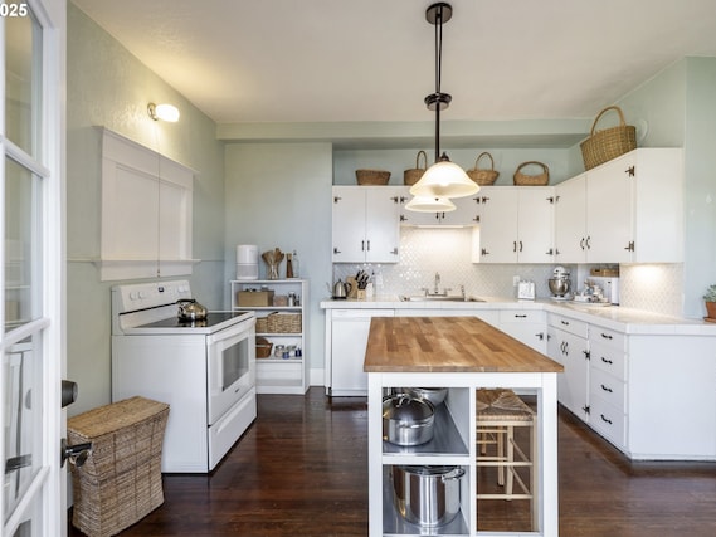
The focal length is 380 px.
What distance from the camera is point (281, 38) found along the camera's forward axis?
2.53 m

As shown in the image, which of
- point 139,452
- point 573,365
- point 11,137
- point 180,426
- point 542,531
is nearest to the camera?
point 11,137

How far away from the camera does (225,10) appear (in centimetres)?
227

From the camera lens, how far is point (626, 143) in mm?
2979

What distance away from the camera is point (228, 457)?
2.68 m

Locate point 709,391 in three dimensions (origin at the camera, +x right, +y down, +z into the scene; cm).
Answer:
(231, 81, 241)

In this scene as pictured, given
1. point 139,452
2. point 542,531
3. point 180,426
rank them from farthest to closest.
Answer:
point 180,426
point 139,452
point 542,531

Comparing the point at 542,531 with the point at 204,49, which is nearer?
the point at 542,531

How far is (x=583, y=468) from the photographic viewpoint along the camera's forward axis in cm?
242

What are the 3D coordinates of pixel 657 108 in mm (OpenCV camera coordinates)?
(2360, -1259, 2905)

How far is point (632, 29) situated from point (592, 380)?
97.1 inches

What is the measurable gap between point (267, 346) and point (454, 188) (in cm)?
268

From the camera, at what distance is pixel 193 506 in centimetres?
215

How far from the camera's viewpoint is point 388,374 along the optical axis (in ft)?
5.18

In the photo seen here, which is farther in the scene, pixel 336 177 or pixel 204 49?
pixel 336 177

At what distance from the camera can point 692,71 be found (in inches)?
104

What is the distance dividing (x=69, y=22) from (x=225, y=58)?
90 centimetres

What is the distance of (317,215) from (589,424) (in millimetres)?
3206

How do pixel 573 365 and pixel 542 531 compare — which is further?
pixel 573 365

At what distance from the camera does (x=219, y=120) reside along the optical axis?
13.0 feet

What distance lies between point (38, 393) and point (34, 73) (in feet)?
2.21

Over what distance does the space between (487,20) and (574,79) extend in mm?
1192

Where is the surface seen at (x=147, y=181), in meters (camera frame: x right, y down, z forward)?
(-1.56, -0.65, 2.89)
